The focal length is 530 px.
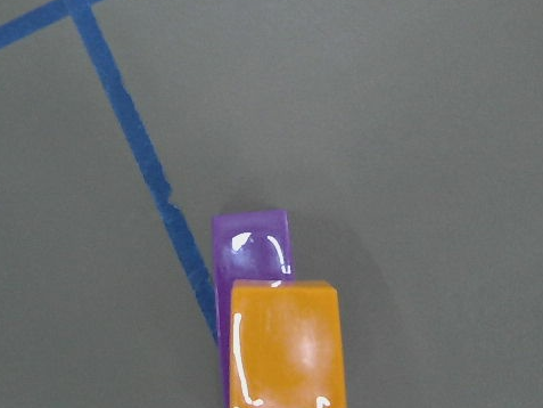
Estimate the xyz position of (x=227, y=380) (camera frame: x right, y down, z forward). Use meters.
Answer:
(-0.017, 0.068, 0.203)

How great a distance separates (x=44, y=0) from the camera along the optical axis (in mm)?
237

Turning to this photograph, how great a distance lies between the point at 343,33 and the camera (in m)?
0.237

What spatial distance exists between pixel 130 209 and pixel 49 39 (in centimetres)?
8.7

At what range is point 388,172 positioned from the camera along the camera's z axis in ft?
0.767

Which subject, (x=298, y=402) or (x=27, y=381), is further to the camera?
(x=27, y=381)

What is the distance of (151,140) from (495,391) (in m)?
0.184

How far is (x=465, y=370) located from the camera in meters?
0.230

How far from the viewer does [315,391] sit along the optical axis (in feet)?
0.485

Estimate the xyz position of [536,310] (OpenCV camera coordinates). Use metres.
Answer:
(0.113, 0.045, 0.231)

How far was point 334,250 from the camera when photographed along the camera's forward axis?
0.232 metres

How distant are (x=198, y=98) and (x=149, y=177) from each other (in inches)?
1.64

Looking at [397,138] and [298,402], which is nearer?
[298,402]

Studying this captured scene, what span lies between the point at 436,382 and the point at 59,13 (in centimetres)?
23.5

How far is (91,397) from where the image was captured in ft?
0.752

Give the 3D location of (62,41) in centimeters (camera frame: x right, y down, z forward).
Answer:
(-9.6, -7.5, 23.6)

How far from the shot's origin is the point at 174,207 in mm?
233

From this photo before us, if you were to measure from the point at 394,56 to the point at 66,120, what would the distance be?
5.91 inches

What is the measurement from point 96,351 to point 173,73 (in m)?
0.129

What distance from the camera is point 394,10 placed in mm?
237
